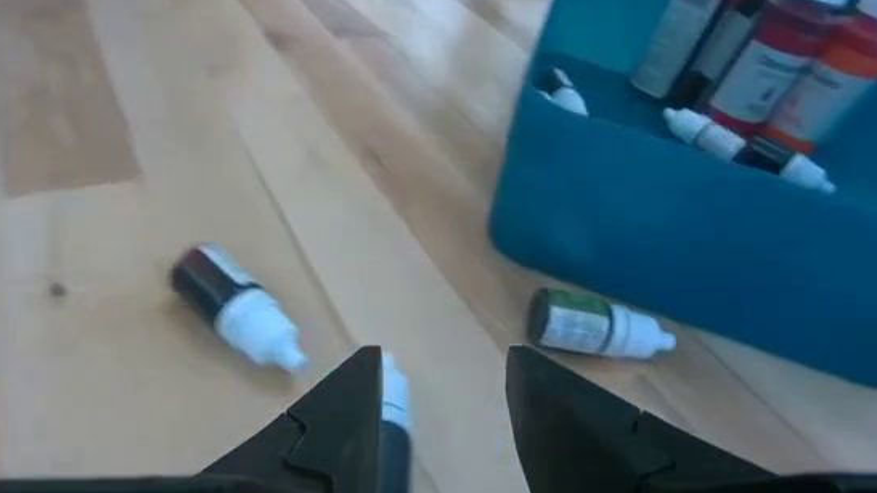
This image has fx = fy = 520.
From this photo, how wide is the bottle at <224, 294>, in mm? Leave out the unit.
17
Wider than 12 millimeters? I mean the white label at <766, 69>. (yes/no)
Yes.
